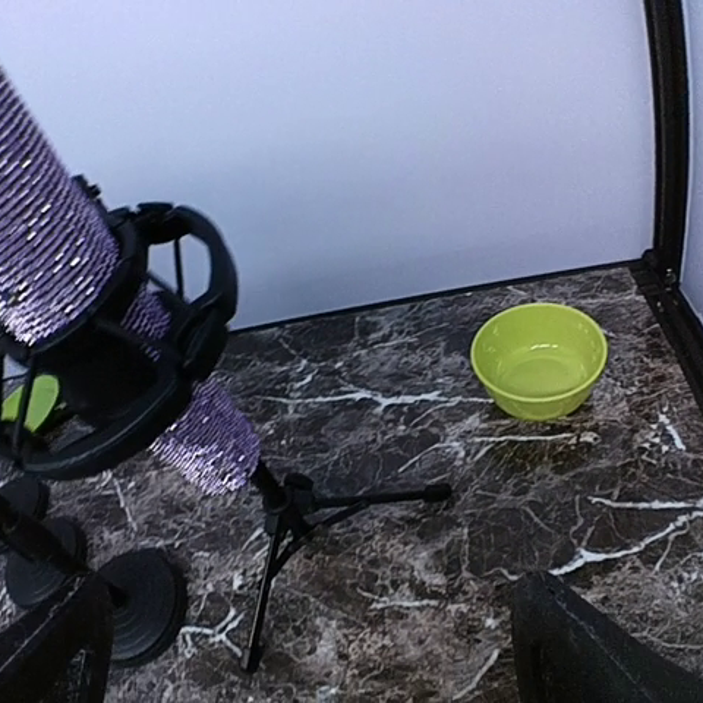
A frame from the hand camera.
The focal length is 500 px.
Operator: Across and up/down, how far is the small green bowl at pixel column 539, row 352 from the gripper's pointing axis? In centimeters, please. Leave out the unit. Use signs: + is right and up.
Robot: (20.2, -9.1)
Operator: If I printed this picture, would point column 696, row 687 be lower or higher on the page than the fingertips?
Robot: lower
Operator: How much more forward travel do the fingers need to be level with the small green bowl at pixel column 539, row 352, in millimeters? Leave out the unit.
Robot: 313
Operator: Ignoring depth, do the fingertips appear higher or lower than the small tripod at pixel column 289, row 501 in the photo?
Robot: lower
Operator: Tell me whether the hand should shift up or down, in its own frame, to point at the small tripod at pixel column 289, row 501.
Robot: down
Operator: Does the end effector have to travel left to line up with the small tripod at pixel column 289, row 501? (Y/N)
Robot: Y
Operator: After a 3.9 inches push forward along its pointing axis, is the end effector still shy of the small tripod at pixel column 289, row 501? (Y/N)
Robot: Y
